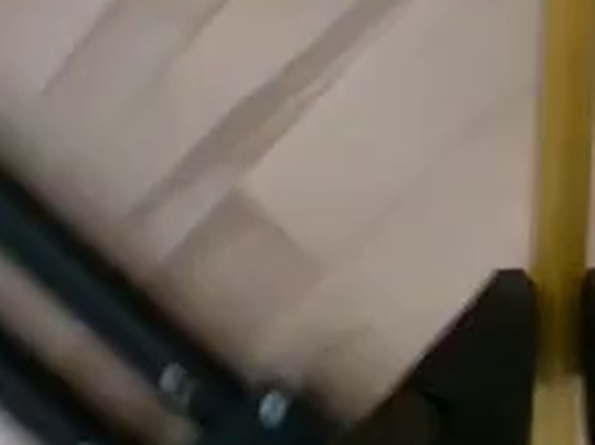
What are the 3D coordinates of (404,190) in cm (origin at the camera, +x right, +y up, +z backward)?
(4.0, 1.2, -31.9)

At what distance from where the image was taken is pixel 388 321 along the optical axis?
13.30 inches

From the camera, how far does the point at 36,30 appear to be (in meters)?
0.335

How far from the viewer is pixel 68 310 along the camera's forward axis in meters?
0.352

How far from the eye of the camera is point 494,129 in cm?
30.3

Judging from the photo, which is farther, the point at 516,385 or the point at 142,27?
the point at 142,27

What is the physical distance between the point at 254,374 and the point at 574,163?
281mm

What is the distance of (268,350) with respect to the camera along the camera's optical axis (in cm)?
35.5

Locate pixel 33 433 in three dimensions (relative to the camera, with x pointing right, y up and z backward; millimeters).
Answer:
(-99, -81, -367)

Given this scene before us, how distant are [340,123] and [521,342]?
241mm

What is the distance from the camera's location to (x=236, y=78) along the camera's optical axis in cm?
32.1

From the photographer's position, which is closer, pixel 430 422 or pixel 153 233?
pixel 430 422

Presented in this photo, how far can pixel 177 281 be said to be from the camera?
354 millimetres

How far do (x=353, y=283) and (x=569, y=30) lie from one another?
0.255 m

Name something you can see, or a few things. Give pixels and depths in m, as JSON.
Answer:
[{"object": "pencil", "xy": [556, 17], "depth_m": 0.086}]

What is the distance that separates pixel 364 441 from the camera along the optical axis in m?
0.065

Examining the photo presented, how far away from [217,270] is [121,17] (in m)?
0.101

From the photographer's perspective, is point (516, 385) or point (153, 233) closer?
point (516, 385)
